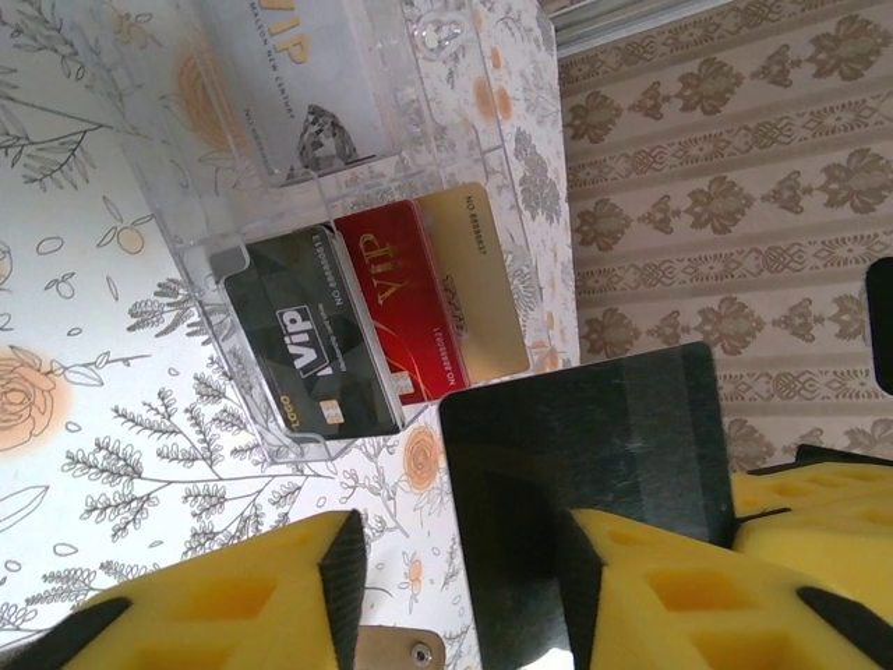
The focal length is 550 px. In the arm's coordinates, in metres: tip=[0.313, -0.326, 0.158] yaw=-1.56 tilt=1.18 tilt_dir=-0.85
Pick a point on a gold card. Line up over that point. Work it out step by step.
Gold card: pixel (475, 279)
Going straight down, the gripper lands at: (461, 534)
Gap right in the image ≈ 0.112 m
Gap up in the image ≈ 0.084 m
Image right, in the arm's axes = (cos(yaw), sin(yaw)) = (cos(-1.56), sin(-1.56)) = (0.011, -1.000)
Image up, in the arm's axes = (-sin(yaw), cos(yaw)) = (1.000, 0.011)
Move = gap right × image right + gap up × image up = 0.112 × (0.011, -1.000) + 0.084 × (1.000, 0.011) = (0.085, -0.111) m
Goal = tip + move = (0.313, -0.326) + (0.085, -0.111) = (0.398, -0.437) m
Distance to move = √(0.085² + (-0.111)²) = 0.140 m
Lined up to begin with (within 0.02 m)? 0.140 ≥ 0.02, so no
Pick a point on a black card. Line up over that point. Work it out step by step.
Black card: pixel (307, 342)
Going straight down, the gripper lands at: (461, 534)
Gap right in the image ≈ 0.072 m (as if seen from straight overhead; perspective puts the point's pixel left of the landing spot)
Gap up in the image ≈ 0.056 m
Image right, in the arm's axes = (cos(yaw), sin(yaw)) = (cos(-1.56), sin(-1.56)) = (0.011, -1.000)
Image up, in the arm's axes = (-sin(yaw), cos(yaw)) = (1.000, 0.011)
Move = gap right × image right + gap up × image up = 0.072 × (0.011, -1.000) + 0.056 × (1.000, 0.011) = (0.057, -0.071) m
Goal = tip + move = (0.313, -0.326) + (0.057, -0.071) = (0.370, -0.397) m
Distance to move = √(0.057² + (-0.071)²) = 0.091 m
Lined up to begin with (within 0.02 m)? 0.091 ≥ 0.02, so no
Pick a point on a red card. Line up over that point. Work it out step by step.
Red card: pixel (405, 307)
Going straight down, the gripper lands at: (461, 534)
Gap right in the image ≈ 0.094 m (as if seen from straight overhead; perspective puts the point's pixel left of the landing spot)
Gap up in the image ≈ 0.071 m
Image right, in the arm's axes = (cos(yaw), sin(yaw)) = (cos(-1.56), sin(-1.56)) = (0.011, -1.000)
Image up, in the arm's axes = (-sin(yaw), cos(yaw)) = (1.000, 0.011)
Move = gap right × image right + gap up × image up = 0.094 × (0.011, -1.000) + 0.071 × (1.000, 0.011) = (0.072, -0.093) m
Goal = tip + move = (0.313, -0.326) + (0.072, -0.093) = (0.385, -0.419) m
Distance to move = √(0.072² + (-0.093)²) = 0.118 m
Lined up to begin with (within 0.02 m)? 0.118 ≥ 0.02, so no
